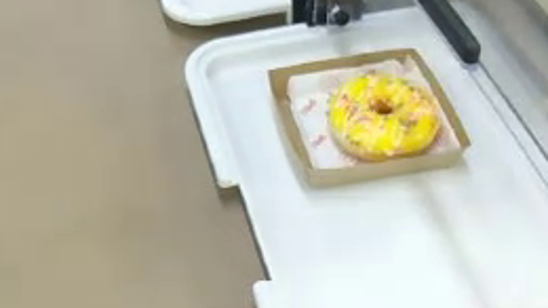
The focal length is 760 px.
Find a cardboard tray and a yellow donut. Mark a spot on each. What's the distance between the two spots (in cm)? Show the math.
Cardboard tray: at (431, 161), depth ~ 60.2 cm
Yellow donut: at (384, 119), depth ~ 62.0 cm
Offset across the image ~ 4.9 cm
Depth offset = 62.0 - 60.2 = 1.8 cm
Total distance = sqrt(offset across the image**2 + depth offset**2) = sqrt(4.9**2 + 1.8**2) = 5.2 cm
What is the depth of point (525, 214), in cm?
57.6
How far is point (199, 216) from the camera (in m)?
0.610
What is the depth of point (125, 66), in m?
0.744
